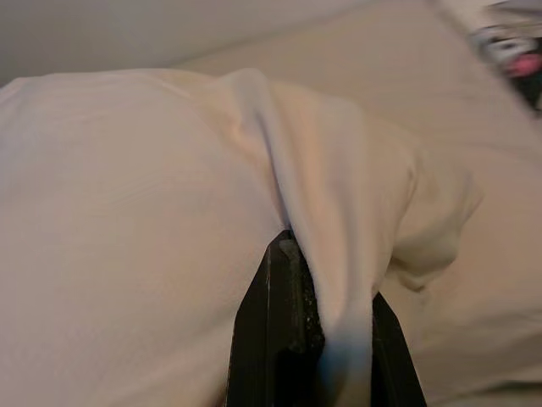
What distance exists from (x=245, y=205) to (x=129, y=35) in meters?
0.932

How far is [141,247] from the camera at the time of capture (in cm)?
10.2

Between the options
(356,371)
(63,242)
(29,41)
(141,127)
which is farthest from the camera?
(29,41)

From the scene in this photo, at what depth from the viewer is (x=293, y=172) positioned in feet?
0.356

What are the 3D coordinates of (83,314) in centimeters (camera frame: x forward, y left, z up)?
(8.9, 4.9, -2.9)

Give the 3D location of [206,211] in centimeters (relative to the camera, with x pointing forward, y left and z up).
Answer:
(11.2, 2.1, -0.3)

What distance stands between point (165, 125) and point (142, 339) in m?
0.087

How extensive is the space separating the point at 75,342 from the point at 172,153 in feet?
0.236

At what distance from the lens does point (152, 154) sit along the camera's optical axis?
0.436 feet

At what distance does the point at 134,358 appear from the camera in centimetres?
8.2

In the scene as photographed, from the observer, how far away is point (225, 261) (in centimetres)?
9.8

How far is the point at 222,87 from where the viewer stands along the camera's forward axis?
0.505 feet

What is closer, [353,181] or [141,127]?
[353,181]

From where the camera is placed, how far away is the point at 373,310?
75 mm

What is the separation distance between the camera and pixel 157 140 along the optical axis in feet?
0.451

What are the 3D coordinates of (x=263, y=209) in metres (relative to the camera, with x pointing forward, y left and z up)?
(0.111, 0.002, -0.003)

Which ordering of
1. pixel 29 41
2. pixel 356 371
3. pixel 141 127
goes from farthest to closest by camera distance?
1. pixel 29 41
2. pixel 141 127
3. pixel 356 371

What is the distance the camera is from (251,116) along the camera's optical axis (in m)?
0.133

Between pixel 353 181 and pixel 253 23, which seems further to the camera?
pixel 253 23

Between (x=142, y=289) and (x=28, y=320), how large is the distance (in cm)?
2.9

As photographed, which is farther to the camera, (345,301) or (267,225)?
(267,225)

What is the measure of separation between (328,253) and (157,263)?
4.9 cm
